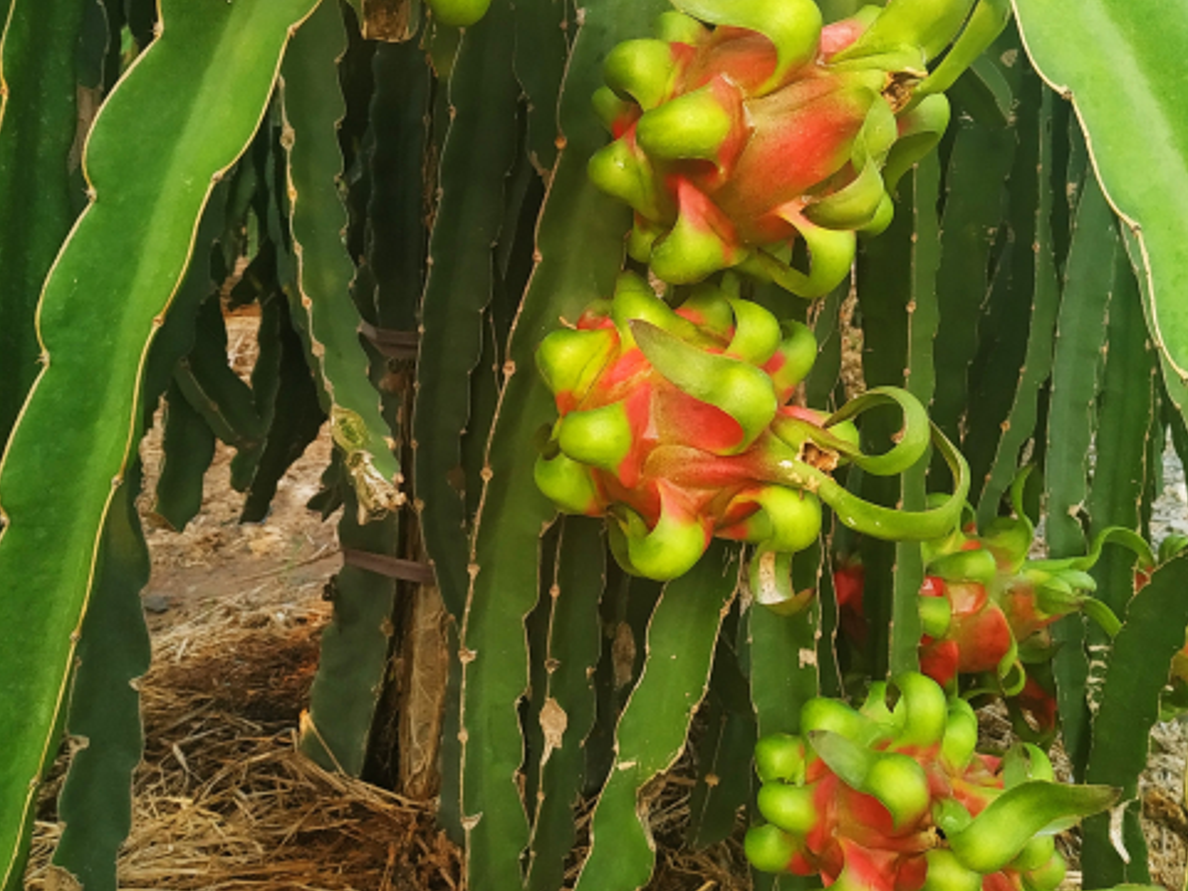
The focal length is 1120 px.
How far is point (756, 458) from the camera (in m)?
0.45
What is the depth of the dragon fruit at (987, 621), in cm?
72.2
